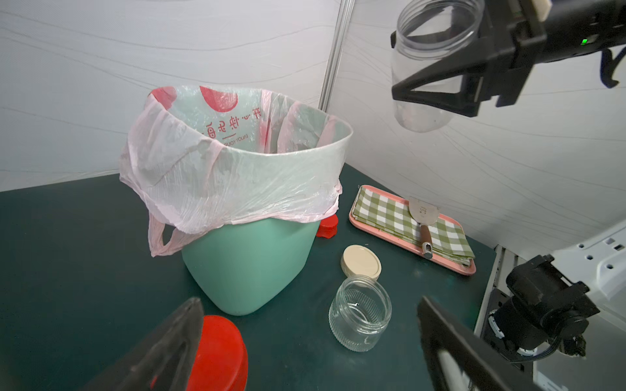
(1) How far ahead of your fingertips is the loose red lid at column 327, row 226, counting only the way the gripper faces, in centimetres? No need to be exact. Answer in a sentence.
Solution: Moving straight along its axis, the tool tip reaches the level of the loose red lid at column 327, row 226 after 33 centimetres.
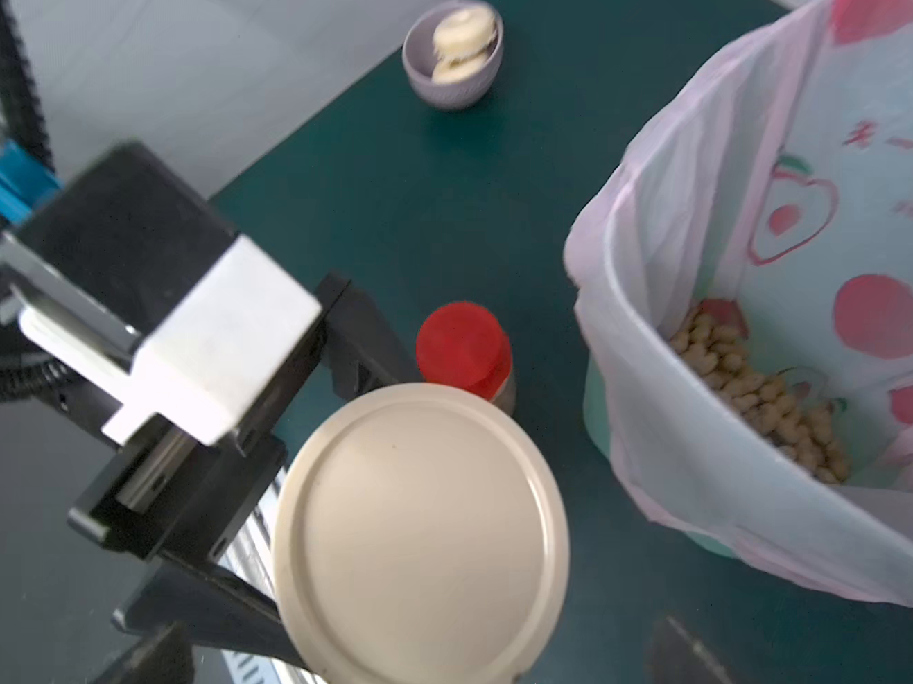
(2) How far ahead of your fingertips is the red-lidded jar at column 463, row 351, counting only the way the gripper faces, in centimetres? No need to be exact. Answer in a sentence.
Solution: Moving straight along its axis, the tool tip reaches the level of the red-lidded jar at column 463, row 351 after 25 centimetres.
